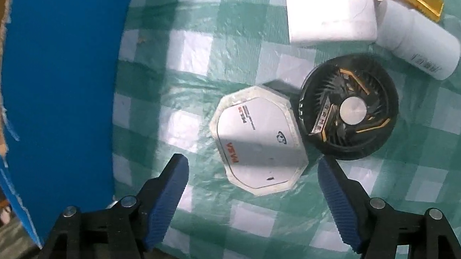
Q: If the arm's fingers were set just wide enough for the white disc, would they be too narrow for the white octagonal case at pixel (x=255, y=131)?
A: Yes.
Q: Suppose the white octagonal case at pixel (x=255, y=131) gets the label 'smaller item' and the white disc gets 'larger item'. Is that labeling mistaken?
A: Yes.
